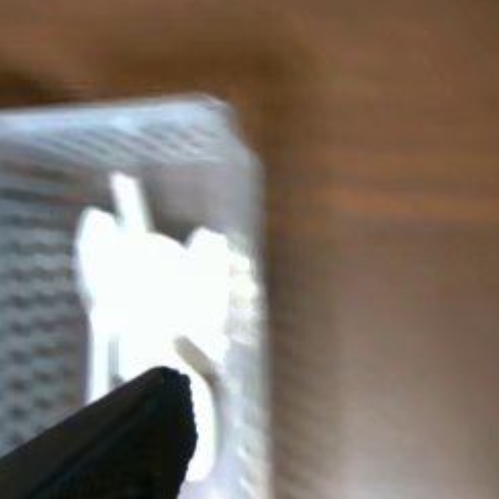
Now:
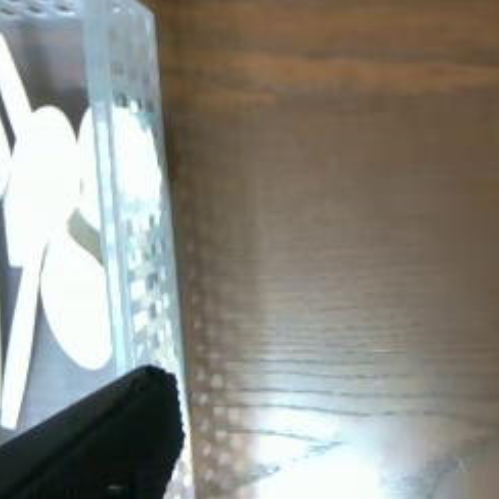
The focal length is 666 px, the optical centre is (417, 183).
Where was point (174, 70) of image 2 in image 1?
[275, 206]
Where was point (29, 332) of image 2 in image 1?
hidden
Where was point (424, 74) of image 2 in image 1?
[490, 206]
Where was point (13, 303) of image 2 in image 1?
hidden
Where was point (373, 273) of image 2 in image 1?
[445, 388]
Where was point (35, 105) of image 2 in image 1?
[150, 233]
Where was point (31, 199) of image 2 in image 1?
[144, 318]
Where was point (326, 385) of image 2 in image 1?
[401, 497]
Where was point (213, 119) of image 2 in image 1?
[303, 247]
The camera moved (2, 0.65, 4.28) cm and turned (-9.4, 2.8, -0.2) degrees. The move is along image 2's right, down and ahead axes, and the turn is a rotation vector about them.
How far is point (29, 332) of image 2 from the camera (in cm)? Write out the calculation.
In image 1: hidden, so can't triangulate
Estimated depth ≈ 33.5 cm
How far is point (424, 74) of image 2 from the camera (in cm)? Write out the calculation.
In image 1: (490, 206)
Lens distortion: small
Corrected for the turn = (490, 206) rotated by (9.4, -2.8, 0.2) degrees = (458, 97)
Shift in x = 458 − 424 = 34 px
Pixels from centre = 458 − 417 = 41 px
Depth = (focal length × move right − pixels from centre × move ahead) / shift = (666 × 2 − 41 × 4.28) / 34 = (1332 − 175.48) / 34 = 1156.52 / 34 = 34.0 cm
